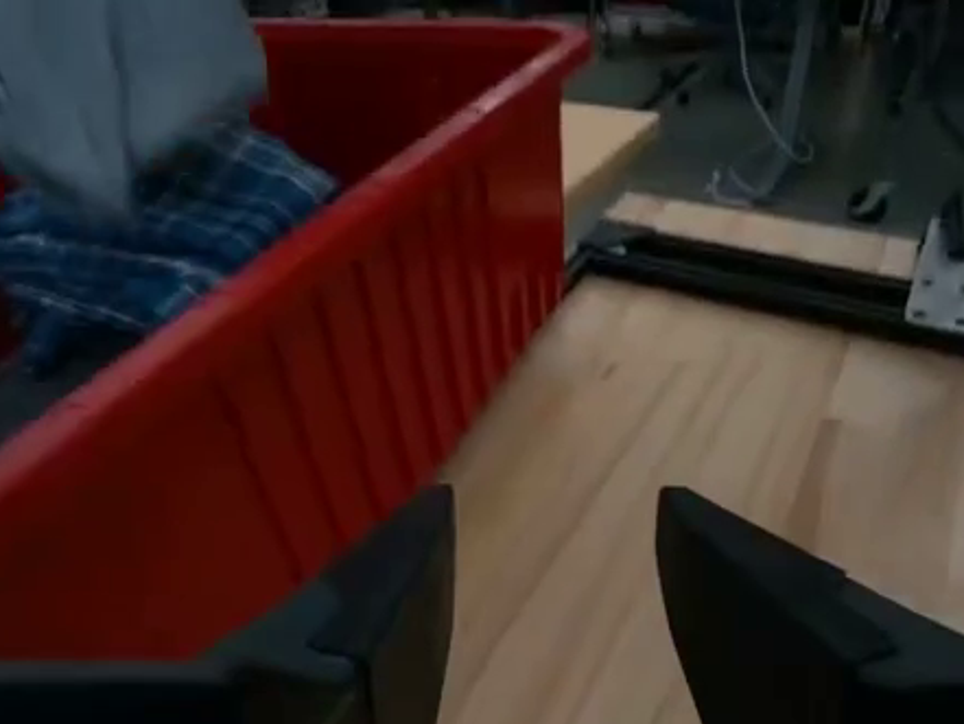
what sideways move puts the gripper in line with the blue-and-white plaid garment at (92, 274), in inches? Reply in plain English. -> Probably 9.6 inches to the left.
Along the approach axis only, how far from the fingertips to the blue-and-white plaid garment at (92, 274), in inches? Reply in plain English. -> Roughly 12.1 inches.
